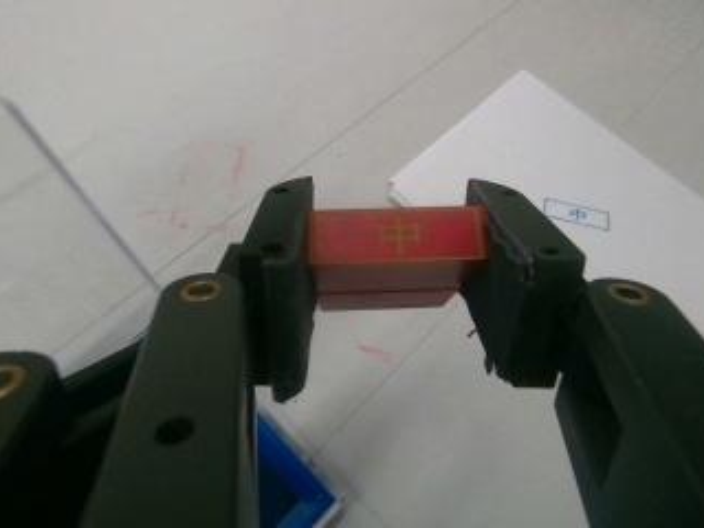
- spatial distance pixel 355,342 to pixel 179,309 (millimeters): 117
- larger camera distance pixel 531,148 or pixel 355,342: pixel 531,148
- depth reading for pixel 397,183 (millimeters): 213
- pixel 179,309 camera distance (millimeters): 73
- depth order pixel 86,419 vs pixel 537,73 - farther: pixel 537,73
- estimated 3D distance, pixel 537,73 to pixel 531,148 (millimeters): 51
- distance camera to pixel 260,31 (millimeters): 247
